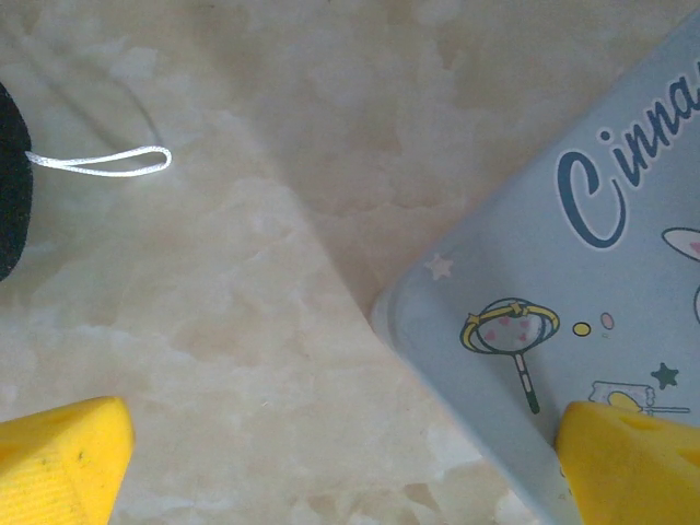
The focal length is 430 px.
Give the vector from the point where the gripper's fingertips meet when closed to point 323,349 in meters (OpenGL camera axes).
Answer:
(-0.008, 0.002, -0.074)

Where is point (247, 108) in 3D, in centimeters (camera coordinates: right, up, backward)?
(-3.9, 6.5, -17.8)

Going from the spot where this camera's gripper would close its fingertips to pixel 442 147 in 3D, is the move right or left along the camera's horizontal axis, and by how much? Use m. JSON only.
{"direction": "right", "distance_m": 0.041}

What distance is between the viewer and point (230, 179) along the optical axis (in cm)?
17.5

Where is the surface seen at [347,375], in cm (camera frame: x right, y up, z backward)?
(0.2, -4.2, -16.7)

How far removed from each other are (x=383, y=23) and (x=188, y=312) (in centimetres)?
14.6

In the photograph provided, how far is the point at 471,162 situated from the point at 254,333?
0.112m

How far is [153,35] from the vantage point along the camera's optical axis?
18.1 centimetres

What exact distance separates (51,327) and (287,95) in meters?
0.132

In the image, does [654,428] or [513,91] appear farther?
[513,91]

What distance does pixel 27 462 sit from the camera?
0.215 feet

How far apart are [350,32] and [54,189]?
0.139 m

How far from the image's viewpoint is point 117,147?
0.574 feet

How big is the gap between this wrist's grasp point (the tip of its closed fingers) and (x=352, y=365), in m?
0.074

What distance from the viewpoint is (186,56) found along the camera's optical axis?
180 millimetres

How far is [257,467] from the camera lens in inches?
6.37

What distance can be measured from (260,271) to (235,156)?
0.049 metres

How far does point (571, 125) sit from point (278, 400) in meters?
0.165

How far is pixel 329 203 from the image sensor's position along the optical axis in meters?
0.174

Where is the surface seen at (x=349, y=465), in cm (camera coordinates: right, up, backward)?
(0.3, -7.6, -16.3)

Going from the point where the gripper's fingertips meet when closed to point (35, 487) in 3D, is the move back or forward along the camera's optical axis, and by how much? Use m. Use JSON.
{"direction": "back", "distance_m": 0.027}

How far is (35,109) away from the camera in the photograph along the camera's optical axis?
176mm

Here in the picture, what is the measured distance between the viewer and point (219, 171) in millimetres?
175

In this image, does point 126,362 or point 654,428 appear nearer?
point 654,428

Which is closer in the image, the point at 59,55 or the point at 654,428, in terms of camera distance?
the point at 654,428
